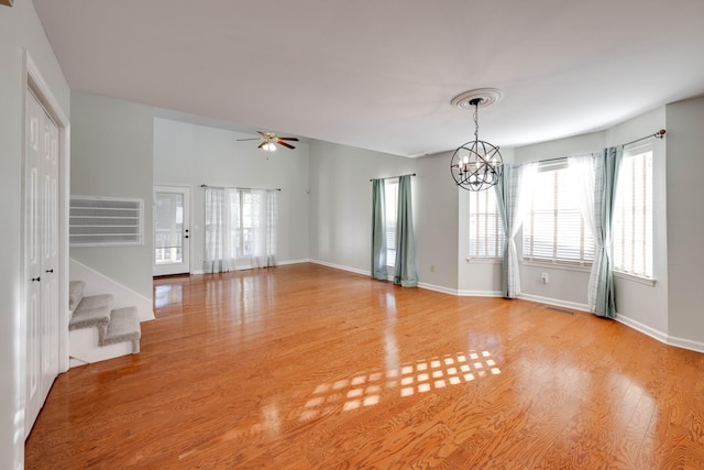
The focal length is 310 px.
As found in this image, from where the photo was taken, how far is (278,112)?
342cm

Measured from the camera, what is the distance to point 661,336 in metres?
3.41

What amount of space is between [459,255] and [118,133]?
16.9 ft

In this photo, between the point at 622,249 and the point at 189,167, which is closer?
the point at 622,249

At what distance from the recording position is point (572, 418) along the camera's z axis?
6.88 feet

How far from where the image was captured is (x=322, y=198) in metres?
8.78

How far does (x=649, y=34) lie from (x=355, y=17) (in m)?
1.91

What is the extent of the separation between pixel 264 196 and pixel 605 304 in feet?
24.2

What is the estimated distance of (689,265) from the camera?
10.5 ft

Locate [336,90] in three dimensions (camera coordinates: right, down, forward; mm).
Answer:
(-146, -1320, 2850)

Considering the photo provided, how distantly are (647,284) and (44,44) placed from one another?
5.95 meters

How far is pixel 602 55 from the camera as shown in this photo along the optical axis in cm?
225

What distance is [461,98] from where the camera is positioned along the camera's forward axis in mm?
2975

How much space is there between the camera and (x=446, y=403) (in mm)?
2285

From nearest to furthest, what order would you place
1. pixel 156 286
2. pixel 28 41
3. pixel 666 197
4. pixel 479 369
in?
pixel 28 41, pixel 479 369, pixel 666 197, pixel 156 286

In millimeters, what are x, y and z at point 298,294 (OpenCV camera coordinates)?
(-943, 1050, 5500)

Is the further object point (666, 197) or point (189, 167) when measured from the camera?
point (189, 167)

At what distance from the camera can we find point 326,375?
2678 mm

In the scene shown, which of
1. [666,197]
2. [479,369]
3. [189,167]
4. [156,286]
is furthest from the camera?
[189,167]

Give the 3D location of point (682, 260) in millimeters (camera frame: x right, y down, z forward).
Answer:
(3446, 264, 3244)

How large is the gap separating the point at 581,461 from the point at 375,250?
5274 mm

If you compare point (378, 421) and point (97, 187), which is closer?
point (378, 421)

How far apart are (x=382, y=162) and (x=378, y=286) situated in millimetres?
2740
